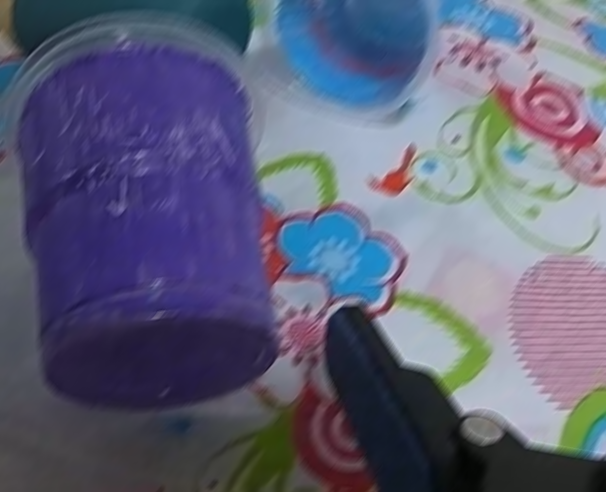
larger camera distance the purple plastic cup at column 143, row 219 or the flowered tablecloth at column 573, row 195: flowered tablecloth
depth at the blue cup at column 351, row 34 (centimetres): 25.8
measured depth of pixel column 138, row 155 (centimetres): 11.7
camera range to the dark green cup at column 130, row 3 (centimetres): 20.6
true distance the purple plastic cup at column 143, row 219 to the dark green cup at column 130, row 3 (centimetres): 13.7
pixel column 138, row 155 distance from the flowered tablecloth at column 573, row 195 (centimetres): 17.4
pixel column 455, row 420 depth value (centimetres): 8.7
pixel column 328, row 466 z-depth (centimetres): 13.6
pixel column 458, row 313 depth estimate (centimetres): 17.1
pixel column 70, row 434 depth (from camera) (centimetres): 13.4
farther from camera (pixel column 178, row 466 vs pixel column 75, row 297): pixel column 178, row 466
